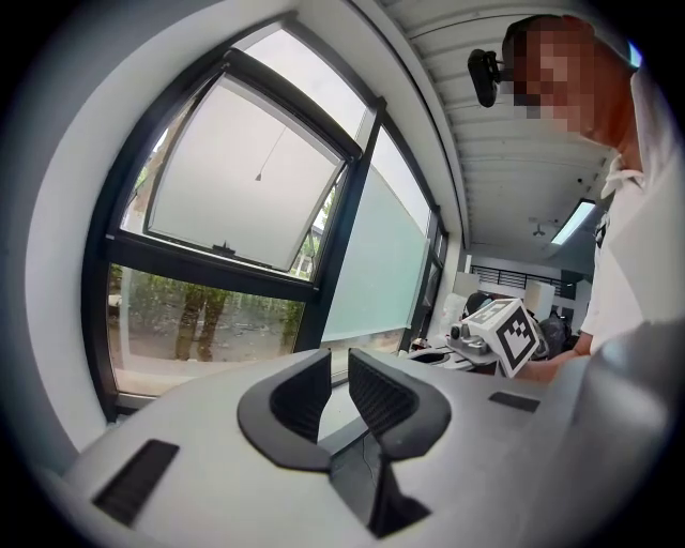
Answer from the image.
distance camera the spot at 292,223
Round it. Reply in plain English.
In this image, the depth of the spot at 292,223 is roughly 91 centimeters.
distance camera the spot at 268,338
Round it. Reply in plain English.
In this image, the depth of the spot at 268,338 is roughly 85 centimeters.
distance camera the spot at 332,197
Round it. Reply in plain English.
In this image, the depth of the spot at 332,197 is roughly 90 centimeters.
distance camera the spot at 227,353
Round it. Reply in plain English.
In this image, the depth of the spot at 227,353 is roughly 72 centimeters.
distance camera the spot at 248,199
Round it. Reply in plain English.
In this image, the depth of the spot at 248,199 is roughly 71 centimeters.
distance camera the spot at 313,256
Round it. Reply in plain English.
In this image, the depth of the spot at 313,256 is roughly 88 centimeters.
